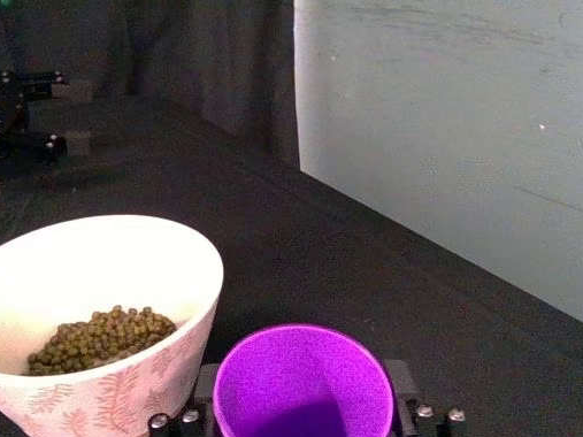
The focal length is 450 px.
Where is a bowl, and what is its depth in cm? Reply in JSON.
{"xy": [71, 269], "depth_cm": 27.6}
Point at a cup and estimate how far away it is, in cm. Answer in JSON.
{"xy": [304, 400], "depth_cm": 16.4}
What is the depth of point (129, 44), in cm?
82.4
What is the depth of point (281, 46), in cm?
81.3
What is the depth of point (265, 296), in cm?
34.3
